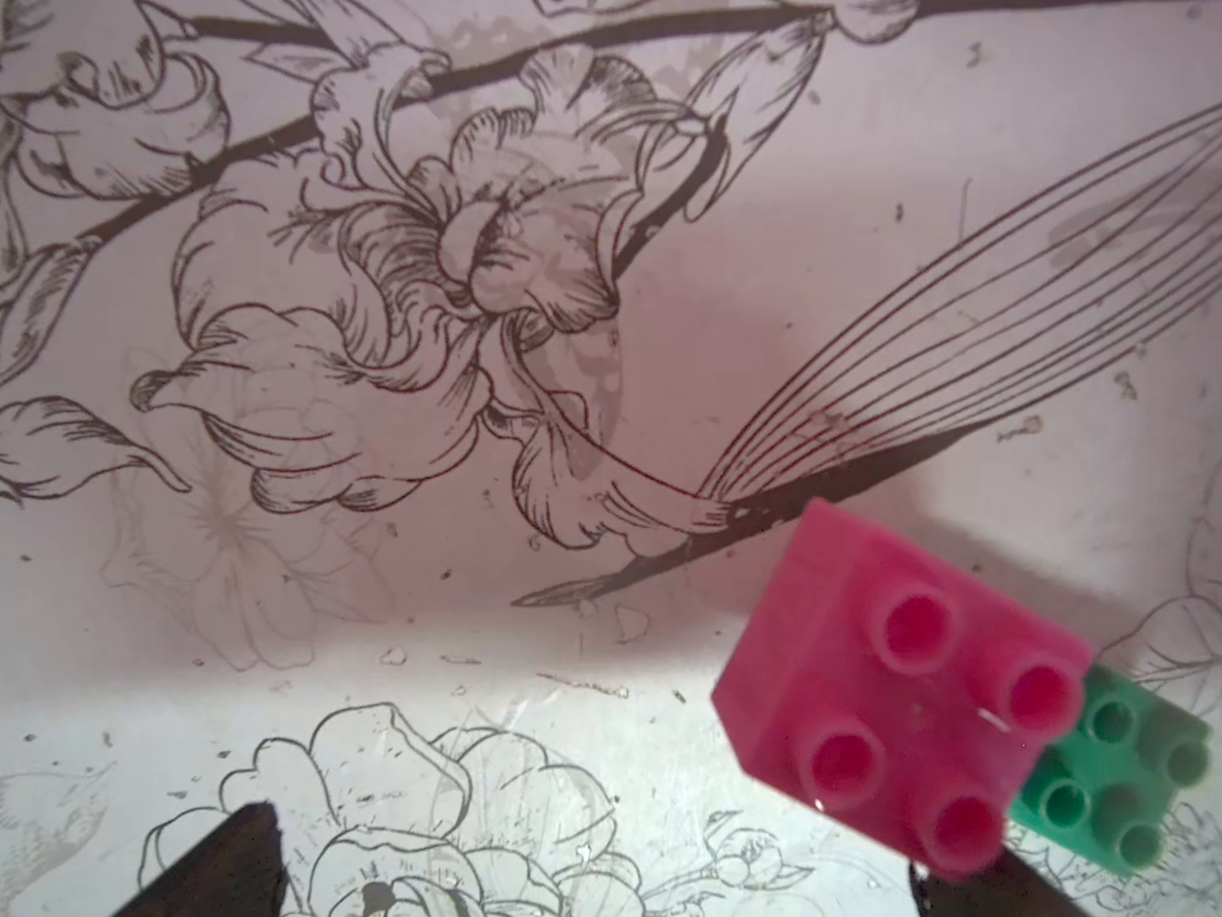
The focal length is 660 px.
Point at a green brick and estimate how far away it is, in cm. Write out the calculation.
Pixel: (1118, 782)
Endpoints: (1074, 852), (1161, 699)
Apparent size = √((1161 − 1074)² + (852 − 699)²) = 176 px
Real size ≈ 2.9 cm
Depth = focal length × real size / apparent size = 660 × 2.9 / 176 = 10.9 cm
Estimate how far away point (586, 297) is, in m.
0.13
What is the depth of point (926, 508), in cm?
13.3
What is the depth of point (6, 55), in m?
0.12
